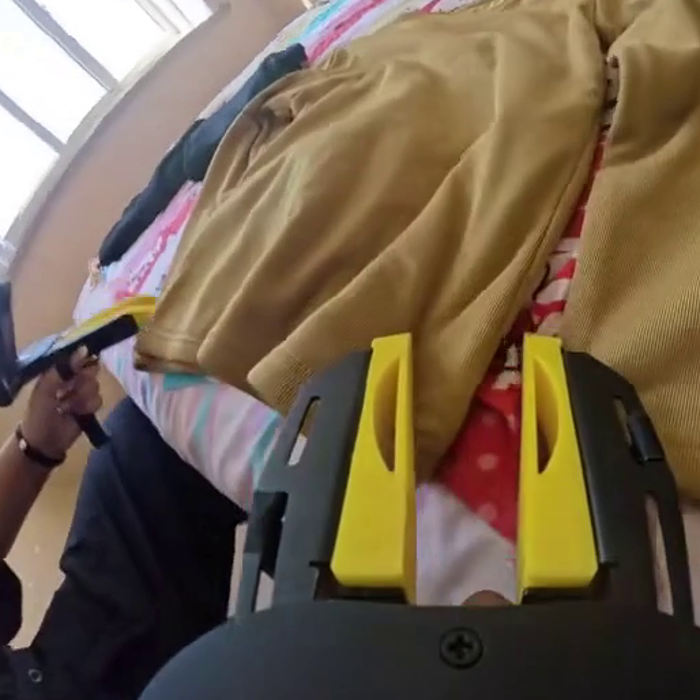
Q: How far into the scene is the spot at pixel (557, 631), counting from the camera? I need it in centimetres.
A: 3.9 cm
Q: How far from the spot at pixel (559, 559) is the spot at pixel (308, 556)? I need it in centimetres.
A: 4.6 cm
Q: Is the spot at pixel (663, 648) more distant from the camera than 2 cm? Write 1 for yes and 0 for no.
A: 1
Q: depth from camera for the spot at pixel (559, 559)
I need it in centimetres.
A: 5.4 cm
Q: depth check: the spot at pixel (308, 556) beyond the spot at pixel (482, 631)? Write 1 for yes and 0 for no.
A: 1
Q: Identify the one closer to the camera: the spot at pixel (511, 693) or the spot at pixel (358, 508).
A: the spot at pixel (511, 693)
